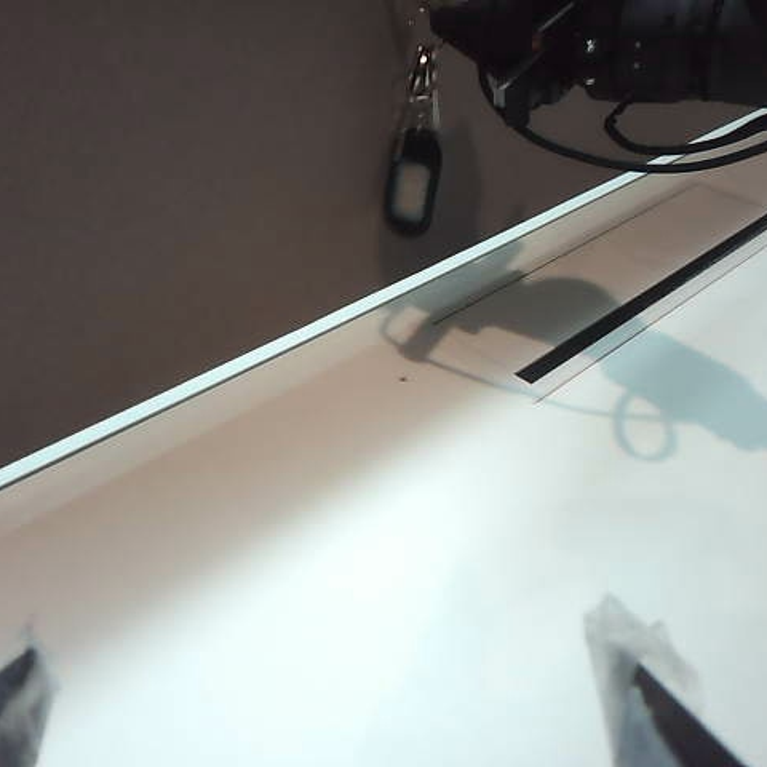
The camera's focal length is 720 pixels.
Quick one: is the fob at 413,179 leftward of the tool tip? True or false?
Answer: False
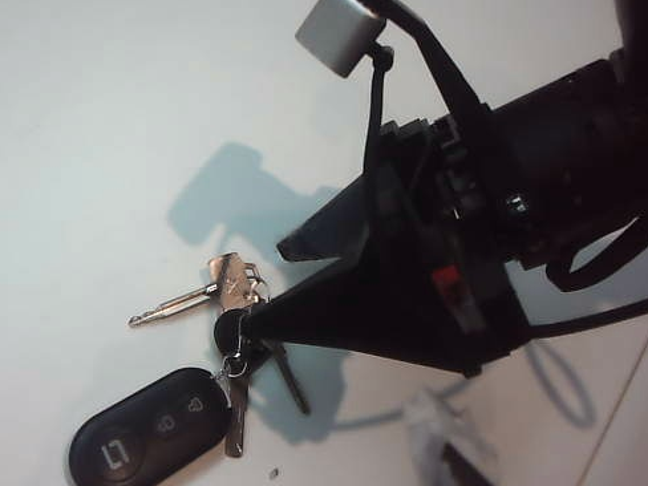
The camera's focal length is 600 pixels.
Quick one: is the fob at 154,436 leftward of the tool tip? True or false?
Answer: True
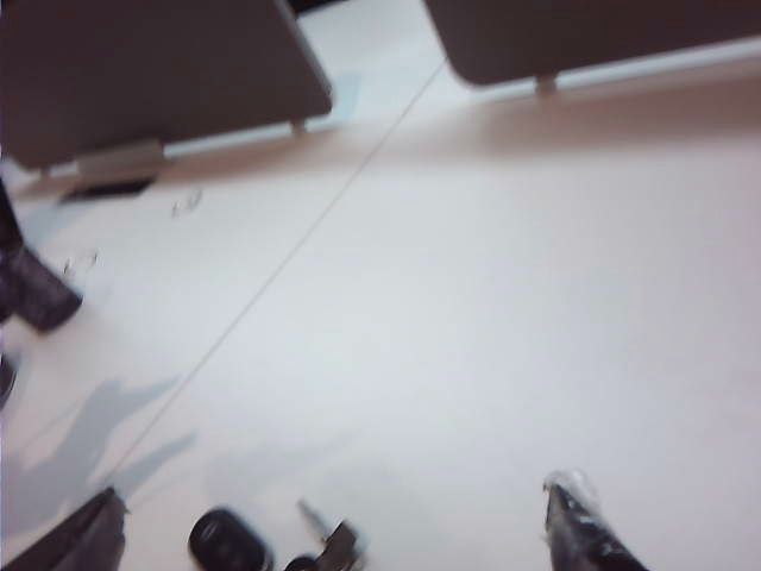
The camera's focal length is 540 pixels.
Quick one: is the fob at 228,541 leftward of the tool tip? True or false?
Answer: True
